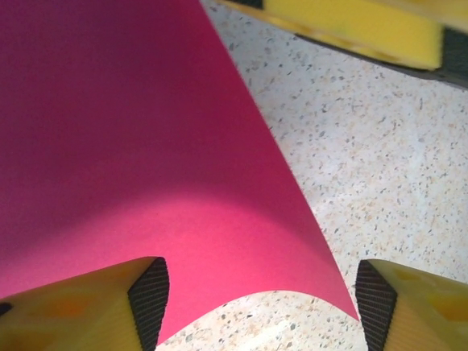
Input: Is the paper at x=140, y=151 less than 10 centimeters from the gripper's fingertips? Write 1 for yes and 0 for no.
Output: 1
